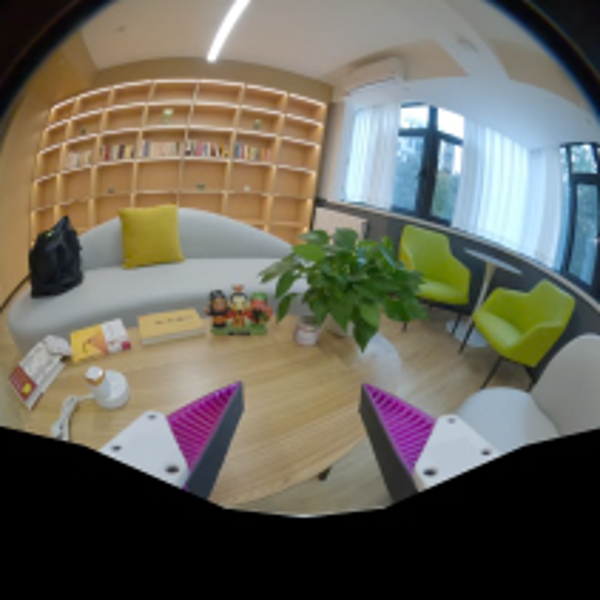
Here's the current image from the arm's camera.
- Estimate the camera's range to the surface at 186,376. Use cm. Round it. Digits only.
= 52
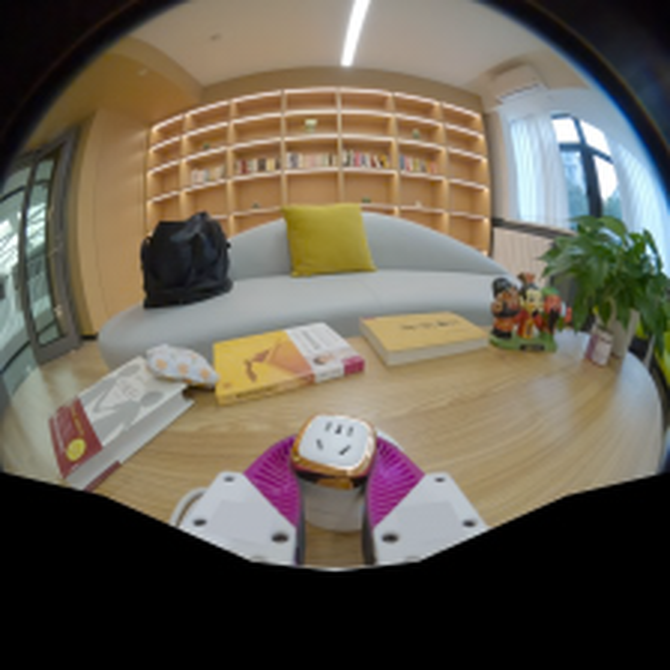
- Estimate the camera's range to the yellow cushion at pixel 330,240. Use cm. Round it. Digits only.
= 116
